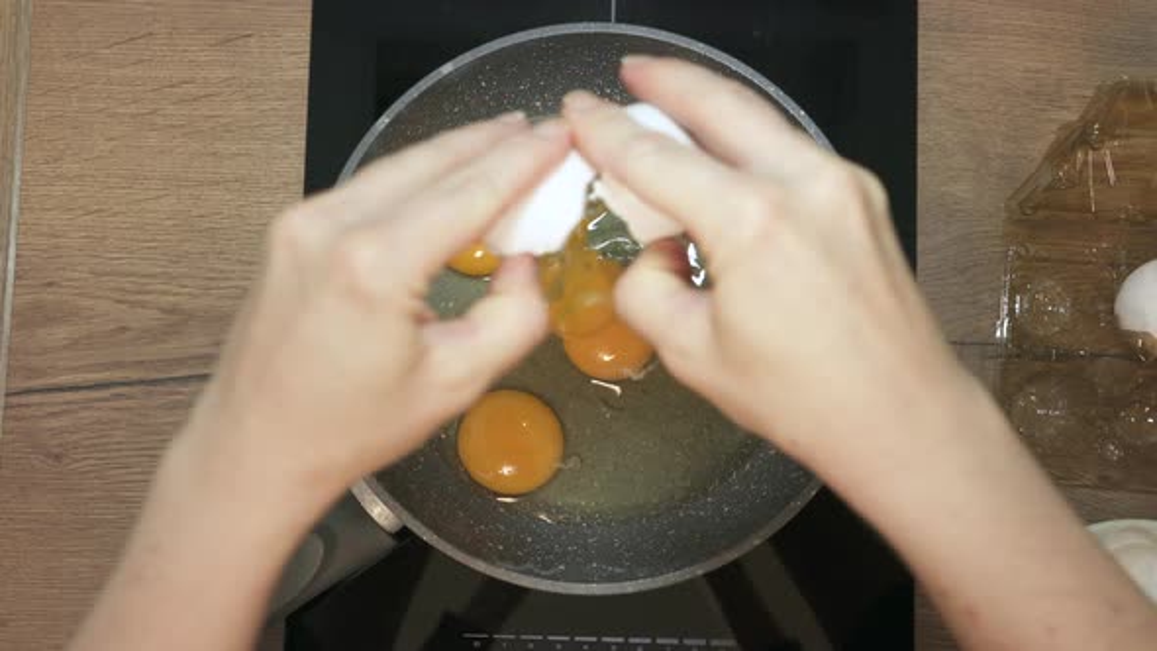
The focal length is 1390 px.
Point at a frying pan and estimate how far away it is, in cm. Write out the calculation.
Pixel: (616, 436)
Edges: (522, 32), (620, 589)
Span in pixels = sqrt((620 - 522)^2 + (589 - 32)^2) = 566 px
Physical span ≈ 25.0 cm
Distance = focal length * physical span / span in pixels = 1390 * 25.0 / 566 = 61.4 cm
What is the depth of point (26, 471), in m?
0.641
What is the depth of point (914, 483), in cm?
45.2
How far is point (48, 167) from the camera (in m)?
0.658
